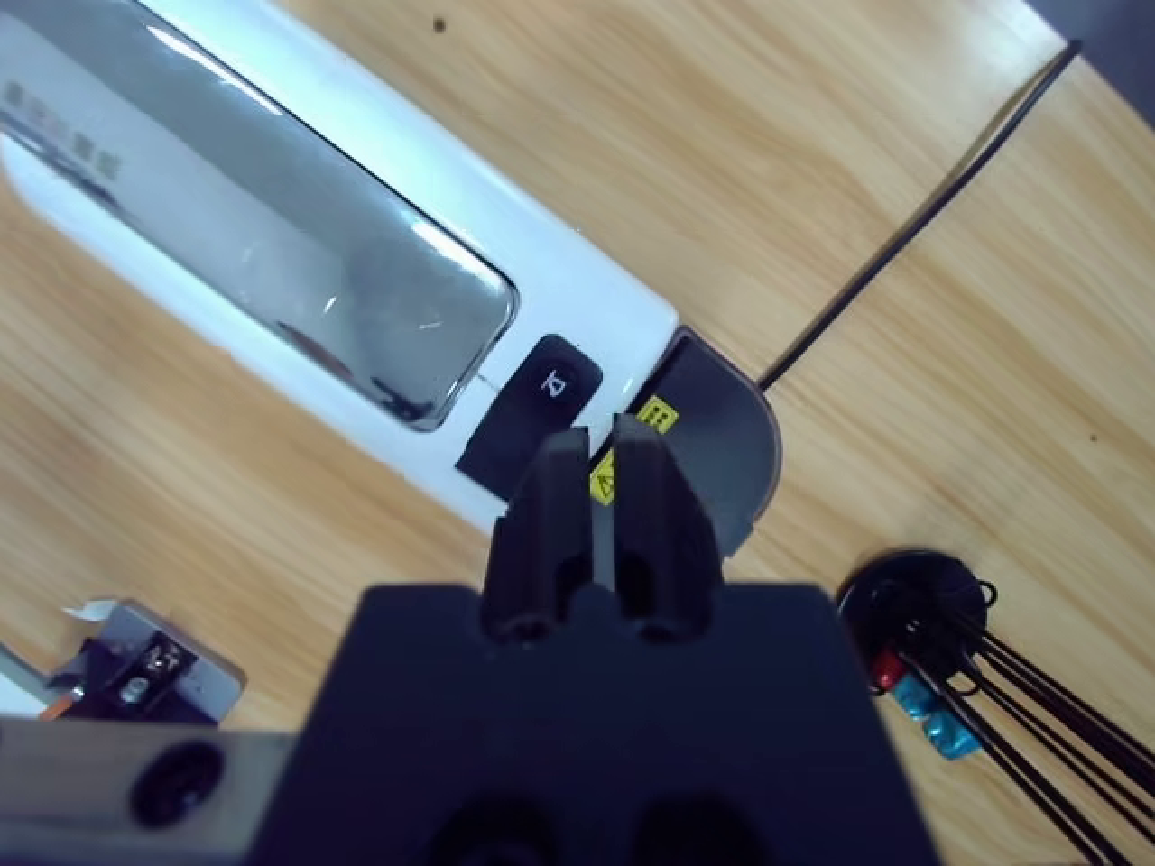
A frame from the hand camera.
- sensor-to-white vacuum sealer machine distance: 14 centimeters
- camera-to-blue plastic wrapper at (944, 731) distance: 31 centimeters
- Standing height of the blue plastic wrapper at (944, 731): 10 centimeters
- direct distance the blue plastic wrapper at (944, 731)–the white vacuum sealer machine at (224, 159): 42 centimeters
